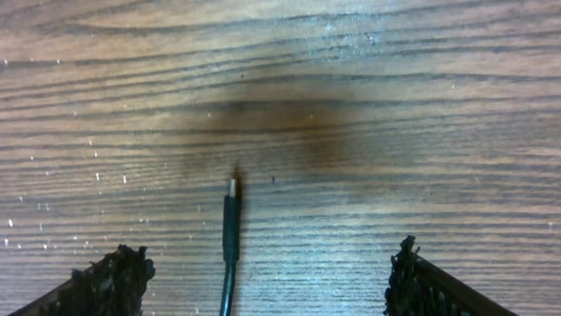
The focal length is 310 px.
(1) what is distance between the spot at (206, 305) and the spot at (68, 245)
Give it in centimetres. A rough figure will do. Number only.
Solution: 7
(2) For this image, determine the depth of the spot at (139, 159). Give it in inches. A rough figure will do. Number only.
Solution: 5
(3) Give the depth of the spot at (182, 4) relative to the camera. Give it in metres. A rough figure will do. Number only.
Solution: 0.12
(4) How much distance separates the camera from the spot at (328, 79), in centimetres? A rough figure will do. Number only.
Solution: 12
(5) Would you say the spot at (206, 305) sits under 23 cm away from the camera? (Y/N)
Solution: Y
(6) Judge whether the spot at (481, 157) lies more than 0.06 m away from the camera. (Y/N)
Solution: Y
